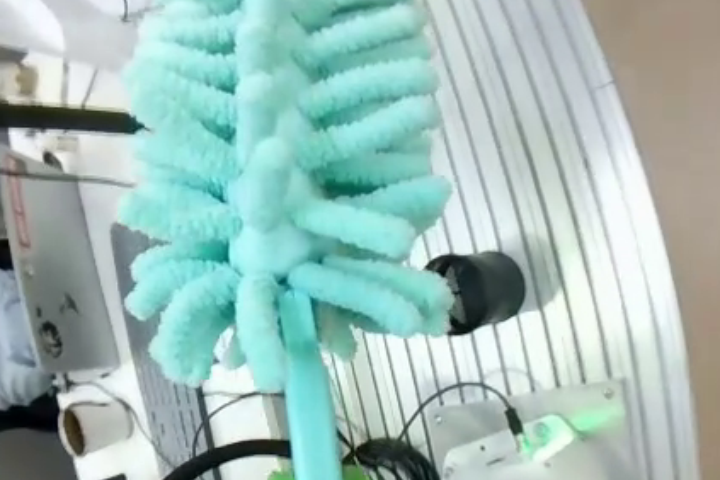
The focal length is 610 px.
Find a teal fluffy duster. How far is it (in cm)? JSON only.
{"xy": [280, 77], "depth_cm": 13.6}
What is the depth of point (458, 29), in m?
0.641
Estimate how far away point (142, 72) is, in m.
0.153
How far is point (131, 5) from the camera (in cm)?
82.8
